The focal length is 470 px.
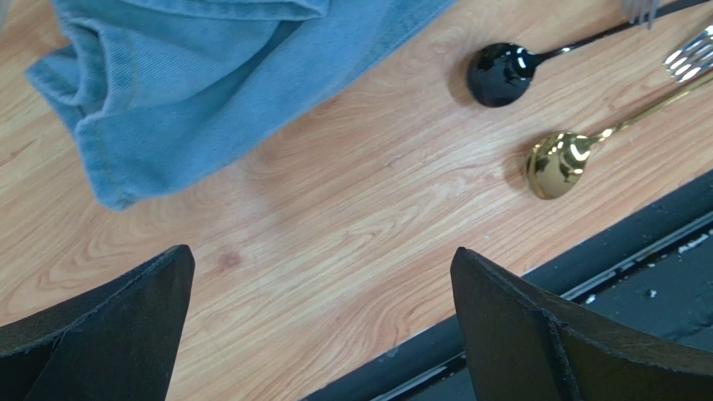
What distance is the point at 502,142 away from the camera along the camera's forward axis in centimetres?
32.1

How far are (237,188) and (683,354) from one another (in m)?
0.272

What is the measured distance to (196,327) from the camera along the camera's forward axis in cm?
32.5

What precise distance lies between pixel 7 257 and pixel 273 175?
194 mm

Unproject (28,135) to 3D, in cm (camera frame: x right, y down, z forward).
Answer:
(-21.7, -4.3, 29.3)

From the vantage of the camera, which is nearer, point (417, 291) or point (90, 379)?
point (90, 379)

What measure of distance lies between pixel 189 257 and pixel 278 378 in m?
0.221

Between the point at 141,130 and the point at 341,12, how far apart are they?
142 millimetres

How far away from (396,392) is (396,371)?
0.016m

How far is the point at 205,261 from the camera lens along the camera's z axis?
317mm

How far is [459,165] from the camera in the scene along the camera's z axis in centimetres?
32.1

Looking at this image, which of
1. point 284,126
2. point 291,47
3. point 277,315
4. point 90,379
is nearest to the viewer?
point 90,379

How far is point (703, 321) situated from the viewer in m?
0.350

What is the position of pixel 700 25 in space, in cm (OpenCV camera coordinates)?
(22.4, -11.4, 31.9)

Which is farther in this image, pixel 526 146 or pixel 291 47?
pixel 526 146

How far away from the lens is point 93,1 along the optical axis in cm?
26.9

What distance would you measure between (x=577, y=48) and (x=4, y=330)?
33.7cm

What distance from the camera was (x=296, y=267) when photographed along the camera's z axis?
1.061 feet

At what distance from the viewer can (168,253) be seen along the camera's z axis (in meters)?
0.131

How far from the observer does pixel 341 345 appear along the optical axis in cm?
33.6

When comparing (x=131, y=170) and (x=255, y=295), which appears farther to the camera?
(x=255, y=295)

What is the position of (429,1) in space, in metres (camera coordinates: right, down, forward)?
(0.044, -0.120, 0.285)

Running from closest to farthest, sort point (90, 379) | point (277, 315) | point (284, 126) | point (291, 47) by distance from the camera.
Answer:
1. point (90, 379)
2. point (291, 47)
3. point (284, 126)
4. point (277, 315)
